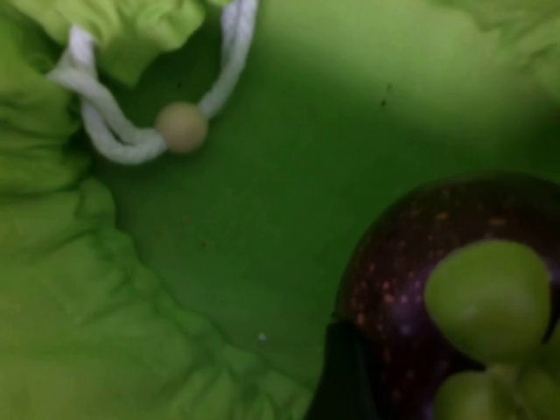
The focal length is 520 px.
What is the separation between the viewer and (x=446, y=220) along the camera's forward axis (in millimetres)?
99

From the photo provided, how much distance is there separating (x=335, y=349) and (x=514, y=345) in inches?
1.25

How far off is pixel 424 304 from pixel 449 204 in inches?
0.81

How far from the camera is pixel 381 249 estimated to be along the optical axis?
106 mm

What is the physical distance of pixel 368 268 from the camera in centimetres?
10.7

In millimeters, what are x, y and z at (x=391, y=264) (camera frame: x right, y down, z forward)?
(23, 9, 102)

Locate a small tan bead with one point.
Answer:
[182, 129]

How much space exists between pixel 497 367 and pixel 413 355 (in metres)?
0.014

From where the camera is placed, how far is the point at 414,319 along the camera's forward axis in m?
0.096

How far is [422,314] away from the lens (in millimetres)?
96

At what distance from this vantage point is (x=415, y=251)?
99 millimetres

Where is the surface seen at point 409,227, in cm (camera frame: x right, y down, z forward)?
(2.7, 0.2, 10.3)

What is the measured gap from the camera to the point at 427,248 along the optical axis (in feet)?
0.322

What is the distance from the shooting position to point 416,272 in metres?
0.098

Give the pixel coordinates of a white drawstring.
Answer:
(97,131)

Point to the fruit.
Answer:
(440, 323)
